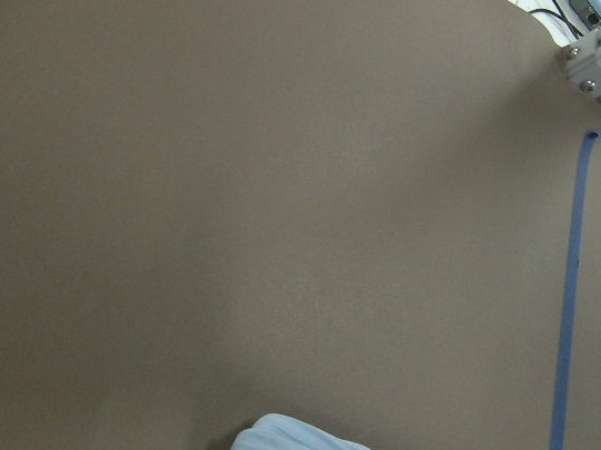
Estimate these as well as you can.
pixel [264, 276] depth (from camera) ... 22.0 cm.
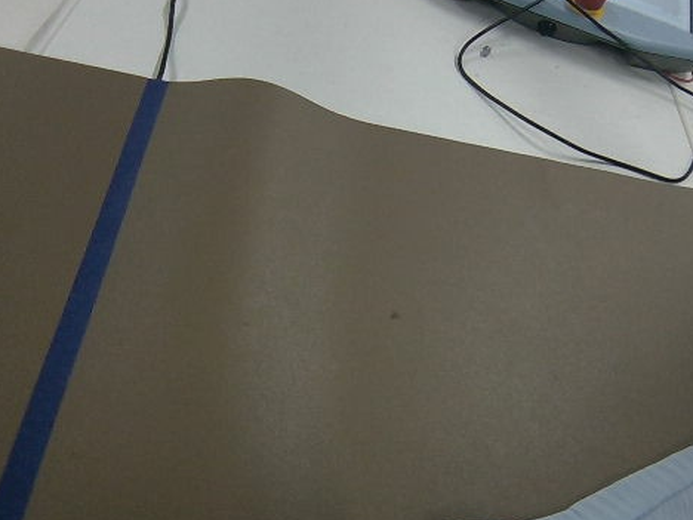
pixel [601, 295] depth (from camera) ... 31.4 cm.
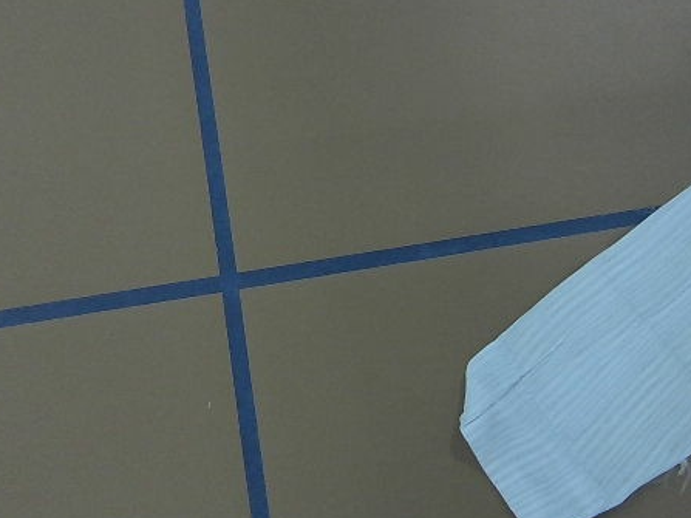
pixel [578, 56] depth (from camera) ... 46.2 cm.
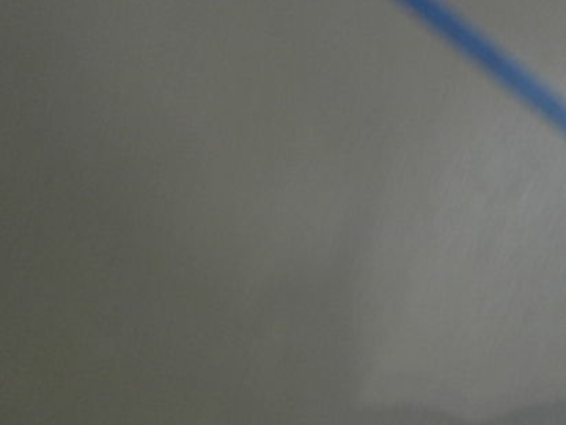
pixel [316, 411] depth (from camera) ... 19.4 cm.
